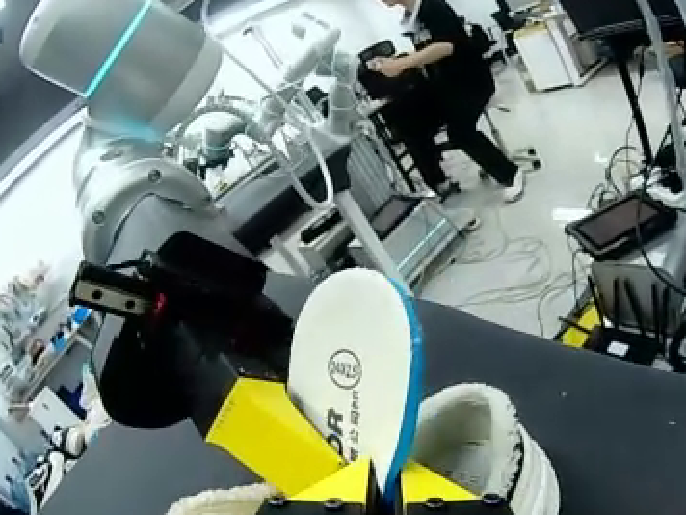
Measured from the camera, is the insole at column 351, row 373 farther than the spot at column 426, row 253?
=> No
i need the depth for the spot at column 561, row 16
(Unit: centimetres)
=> 284.5 centimetres
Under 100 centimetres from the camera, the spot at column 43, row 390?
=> No
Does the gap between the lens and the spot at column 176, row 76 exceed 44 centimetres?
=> No
